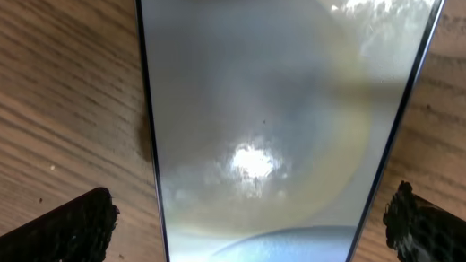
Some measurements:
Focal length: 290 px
- To point the jaws dead-on at the phone, how much should they move horizontally and vertically in the tool frame? I need it in inches.
- right 0.4 inches / up 2.2 inches
- how far forward along the gripper's pointing direction is the phone relative to the finger tips
I need it in inches.
- approx. 0.3 inches
